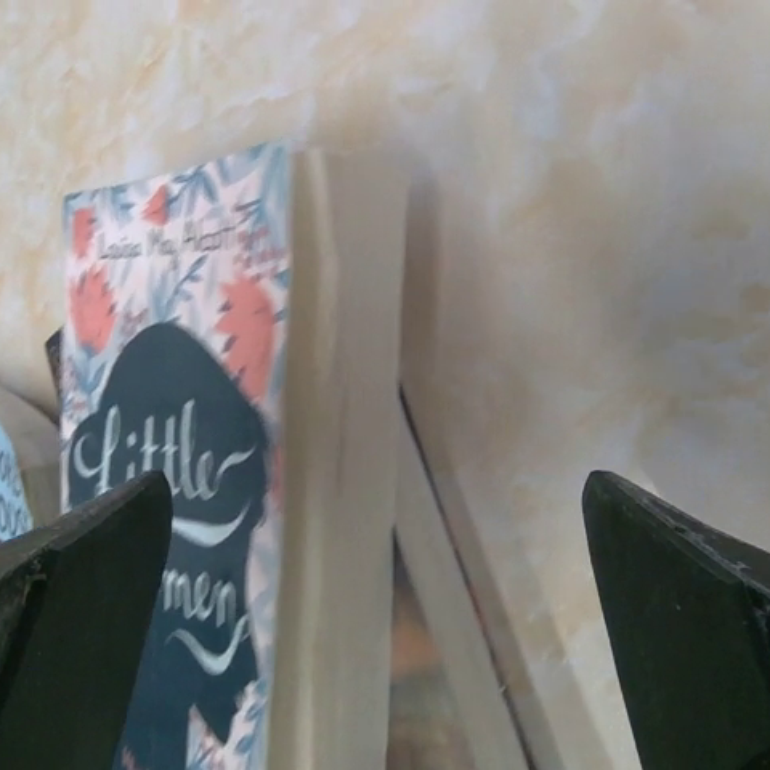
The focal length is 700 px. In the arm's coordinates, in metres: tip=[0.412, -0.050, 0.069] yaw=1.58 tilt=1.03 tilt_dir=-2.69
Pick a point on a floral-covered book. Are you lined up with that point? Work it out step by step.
Floral-covered book: at (177, 236)
Spot straight below the gripper: (490, 466)
Offset right in the picture ≈ -0.061 m
Offset up in the picture ≈ 0.061 m
Picture right, in the arm's axes = (cos(yaw), sin(yaw)) = (cos(1.58), sin(1.58)) = (-0.009, 1.000)
Picture up, in the arm's axes = (-sin(yaw), cos(yaw)) = (-1.000, -0.009)
Move = offset right × picture right + offset up × picture up = -0.061 × (-0.009, 1.000) + 0.061 × (-1.000, -0.009) = (-0.060, -0.062) m
New position = tip + move = (0.412, -0.050) + (-0.060, -0.062) = (0.352, -0.112) m
Length of the move = √((-0.060)² + (-0.062)²) = 0.086 m
Lined up (within 0.02 m)? 0.086 ≥ 0.02, so no
